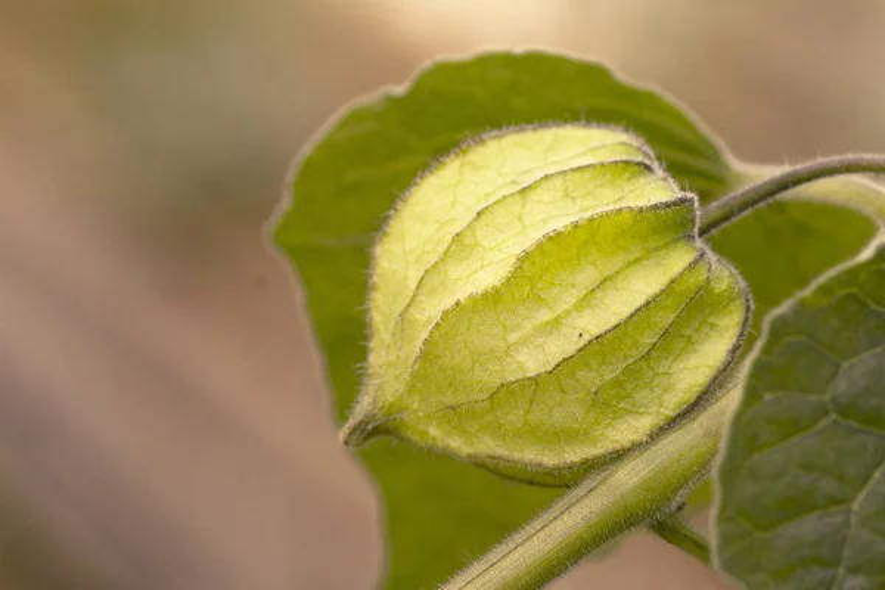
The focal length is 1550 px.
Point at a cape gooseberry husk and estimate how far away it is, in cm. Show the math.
Position in the image: (543, 304)
Edges: (342, 431), (696, 239)
Apparent size = sqrt((696 - 342)^2 + (431 - 239)^2) = 403 px
Real size ≈ 3.6 cm
Distance from the camera = focal length * real size / apparent size = 1550 * 3.6 / 403 = 13.8 cm
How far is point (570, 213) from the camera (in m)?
0.142
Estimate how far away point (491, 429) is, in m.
0.137
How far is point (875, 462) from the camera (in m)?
0.122
